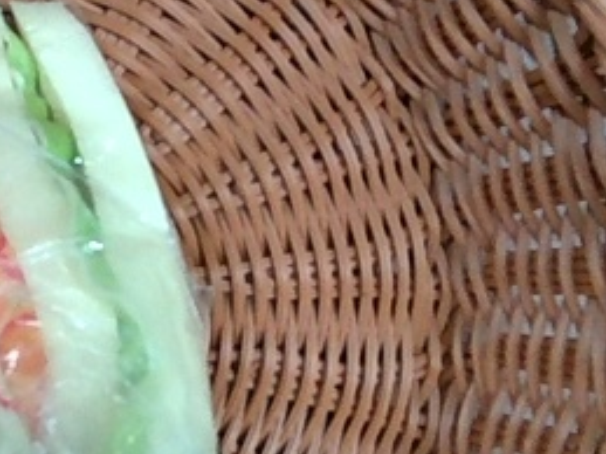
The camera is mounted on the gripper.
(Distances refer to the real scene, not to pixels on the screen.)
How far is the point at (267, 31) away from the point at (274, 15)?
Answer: 0.4cm
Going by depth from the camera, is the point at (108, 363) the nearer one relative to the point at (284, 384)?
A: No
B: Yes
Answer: B
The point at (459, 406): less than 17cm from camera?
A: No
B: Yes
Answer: A
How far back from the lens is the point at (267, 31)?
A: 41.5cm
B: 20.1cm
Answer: B
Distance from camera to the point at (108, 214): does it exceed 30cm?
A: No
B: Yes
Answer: A
